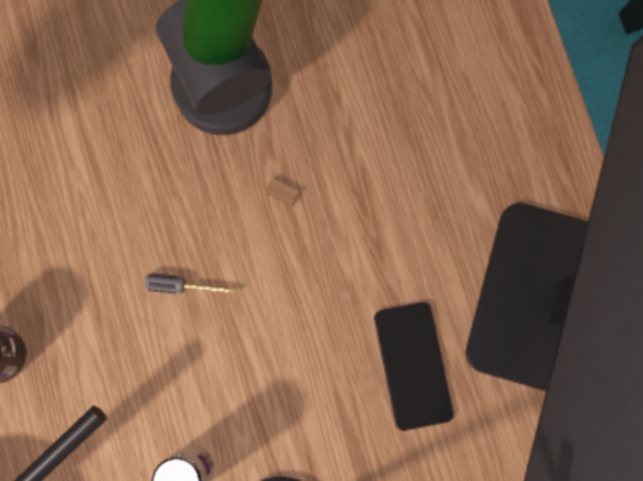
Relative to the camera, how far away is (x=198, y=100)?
900 millimetres

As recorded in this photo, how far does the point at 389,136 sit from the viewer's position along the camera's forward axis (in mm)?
1045

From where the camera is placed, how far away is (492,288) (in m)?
1.007

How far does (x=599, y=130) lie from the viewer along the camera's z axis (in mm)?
2037

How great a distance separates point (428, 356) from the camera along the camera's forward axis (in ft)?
3.257

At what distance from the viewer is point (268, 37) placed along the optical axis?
3.485 ft

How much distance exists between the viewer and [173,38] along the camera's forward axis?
2.964 feet
